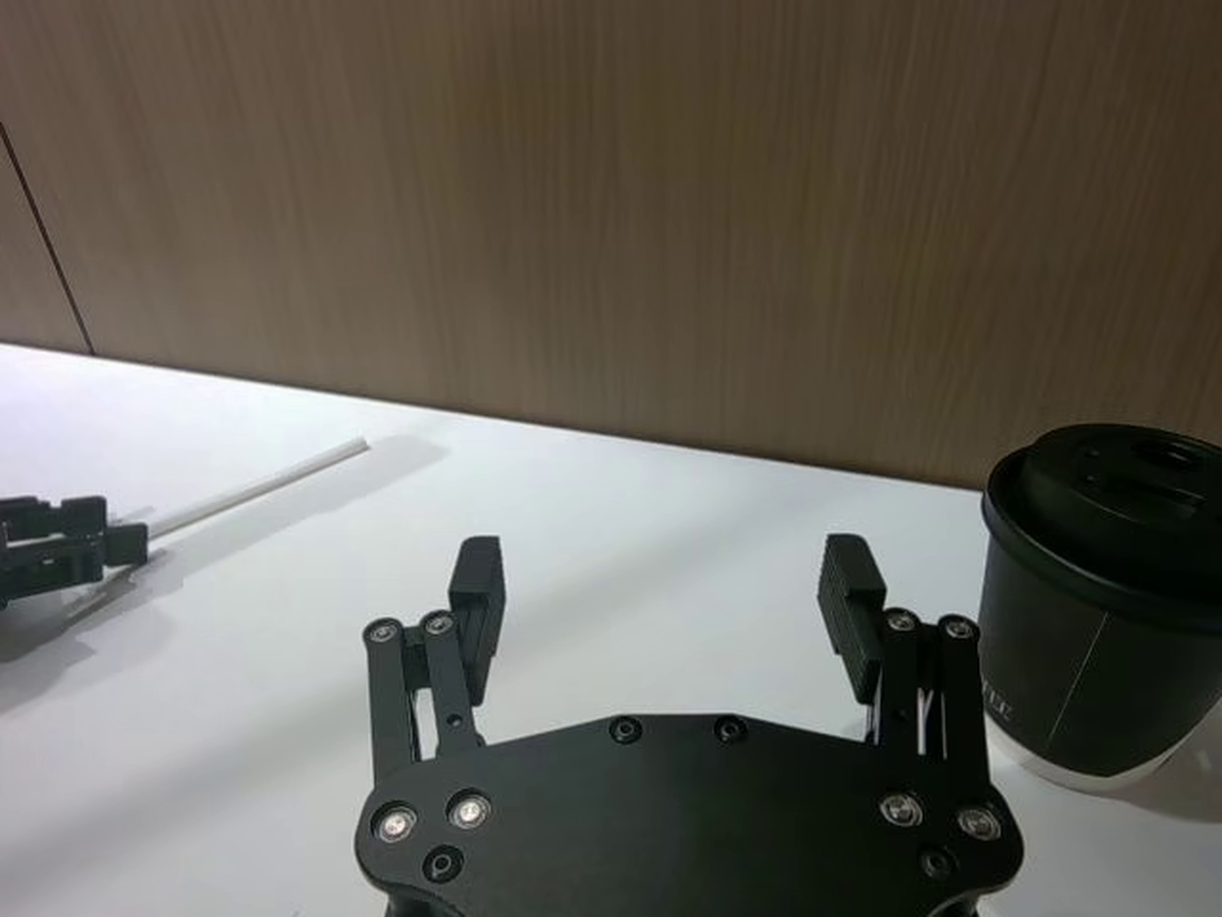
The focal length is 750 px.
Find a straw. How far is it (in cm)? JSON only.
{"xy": [260, 488], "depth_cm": 42.8}
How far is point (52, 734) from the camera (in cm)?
28.7
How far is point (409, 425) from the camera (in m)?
0.491
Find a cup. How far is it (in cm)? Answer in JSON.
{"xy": [1117, 575], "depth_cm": 20.2}
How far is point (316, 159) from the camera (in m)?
0.445
